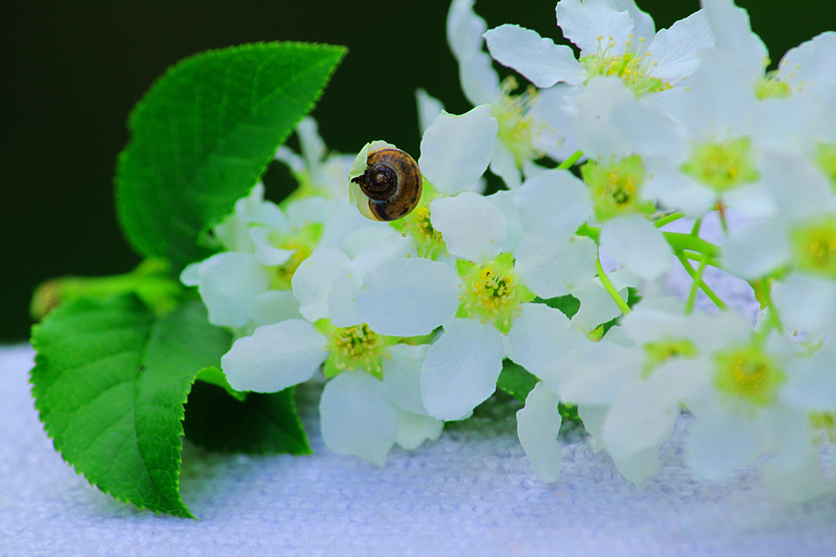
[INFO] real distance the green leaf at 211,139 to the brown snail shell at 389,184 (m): 0.026
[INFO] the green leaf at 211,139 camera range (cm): 9.6
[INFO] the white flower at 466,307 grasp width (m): 0.015
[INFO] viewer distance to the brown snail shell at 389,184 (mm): 76
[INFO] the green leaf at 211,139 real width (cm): 1.2
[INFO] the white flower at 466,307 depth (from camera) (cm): 7.9
